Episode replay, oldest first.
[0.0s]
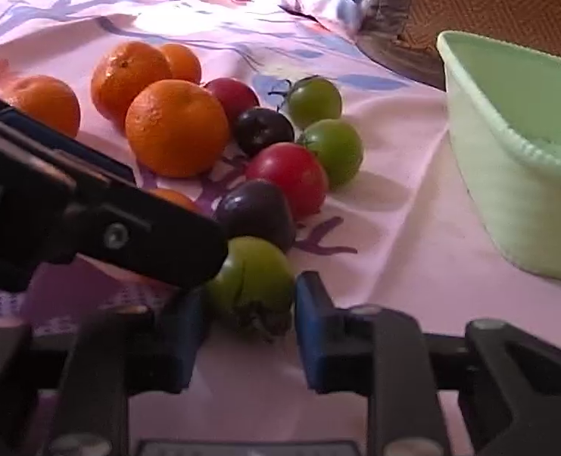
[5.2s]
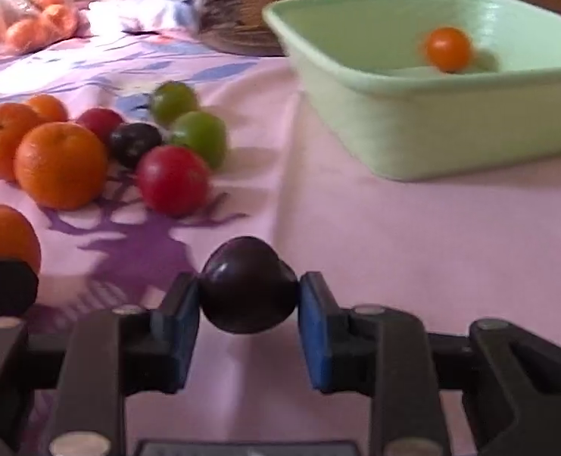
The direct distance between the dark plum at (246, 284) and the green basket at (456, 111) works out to 5.0 inches.
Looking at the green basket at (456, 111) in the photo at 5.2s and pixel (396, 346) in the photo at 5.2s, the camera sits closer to pixel (396, 346) in the photo at 5.2s.
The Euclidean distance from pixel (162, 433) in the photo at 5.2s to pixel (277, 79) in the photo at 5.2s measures 10.0 inches.
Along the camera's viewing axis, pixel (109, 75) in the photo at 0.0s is 9.0 inches out.
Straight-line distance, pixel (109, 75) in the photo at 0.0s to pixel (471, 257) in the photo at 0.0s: 6.6 inches.
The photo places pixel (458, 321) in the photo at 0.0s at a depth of 7.2 inches.
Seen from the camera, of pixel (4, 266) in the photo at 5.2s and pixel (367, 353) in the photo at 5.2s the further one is pixel (4, 266) in the photo at 5.2s.
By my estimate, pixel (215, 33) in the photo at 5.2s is 17.8 inches from the camera.
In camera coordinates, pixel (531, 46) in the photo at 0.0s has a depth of 16.2 inches.
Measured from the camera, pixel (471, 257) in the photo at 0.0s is 8.3 inches away.
